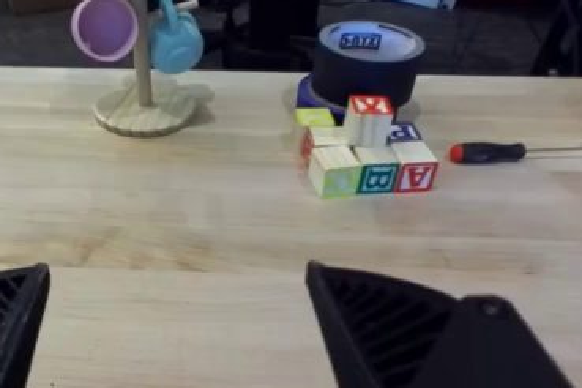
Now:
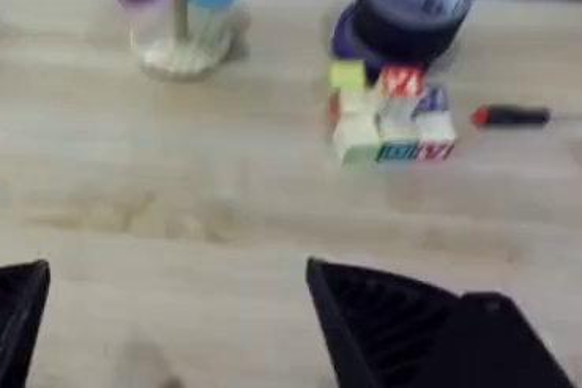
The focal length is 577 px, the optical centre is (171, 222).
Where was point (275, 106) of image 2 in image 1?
[244, 155]
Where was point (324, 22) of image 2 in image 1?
[284, 93]
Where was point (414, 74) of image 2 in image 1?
[382, 100]
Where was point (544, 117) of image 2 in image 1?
[520, 152]
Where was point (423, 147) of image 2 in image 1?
[404, 172]
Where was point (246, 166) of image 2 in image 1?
[218, 203]
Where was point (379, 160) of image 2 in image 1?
[360, 190]
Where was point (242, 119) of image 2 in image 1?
[210, 165]
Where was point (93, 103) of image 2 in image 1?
[53, 158]
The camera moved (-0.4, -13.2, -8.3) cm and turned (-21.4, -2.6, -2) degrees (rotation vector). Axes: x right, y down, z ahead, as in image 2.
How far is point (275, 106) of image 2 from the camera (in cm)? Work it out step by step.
Same point in image 1: (244, 155)
Lens distortion: small
Without the rotation = (244, 155) rotated by (21.4, 2.6, 2) degrees = (289, -83)
Parallax in y = -83 - 106 = -189 px
Pixels from centre = -83 - 222 = -305 px
Depth = (focal length · move down - pixels from centre · move ahead) / parallax = (577 · (-13.2) - (-305) · (-8.3)) / (-189) = (-7616.4 - 2531.5) / (-189) = -10147.9 / (-189) = 53.7 cm
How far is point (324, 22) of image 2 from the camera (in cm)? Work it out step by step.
Same point in image 1: (284, 93)
Lens distortion: small
Without the rotation = (284, 93) rotated by (21.4, 2.6, 2) degrees = (344, -165)
Parallax in y = -165 - 22 = -187 px
Pixels from centre = -165 - 222 = -387 px
Depth = (focal length · move down - pixels from centre · move ahead) / parallax = (577 · (-13.2) - (-387) · (-8.3)) / (-187) = (-7616.4 - 3212.1) / (-187) = -10828.5 / (-187) = 57.9 cm
